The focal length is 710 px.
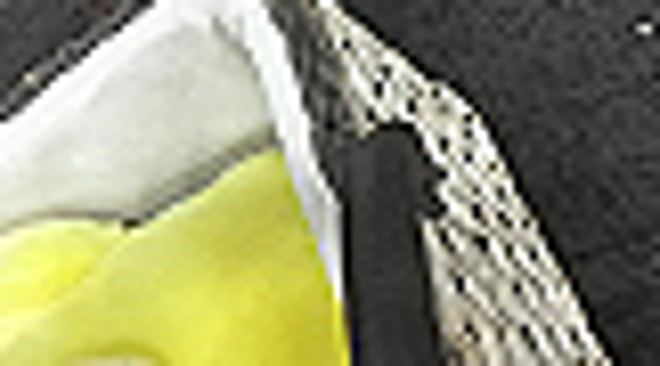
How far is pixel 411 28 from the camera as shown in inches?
14.25

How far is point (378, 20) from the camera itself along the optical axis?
0.37m

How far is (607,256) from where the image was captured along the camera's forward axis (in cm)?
30.6

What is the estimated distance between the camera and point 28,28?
1.616 ft

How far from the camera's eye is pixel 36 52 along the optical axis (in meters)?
0.49

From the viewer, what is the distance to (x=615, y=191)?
30.9 cm

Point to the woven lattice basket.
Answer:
[501, 288]

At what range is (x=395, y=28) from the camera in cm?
36.7

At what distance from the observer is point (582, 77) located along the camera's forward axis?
0.32 metres

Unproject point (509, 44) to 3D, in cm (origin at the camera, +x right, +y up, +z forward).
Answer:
(8.4, 6.5, 33.9)
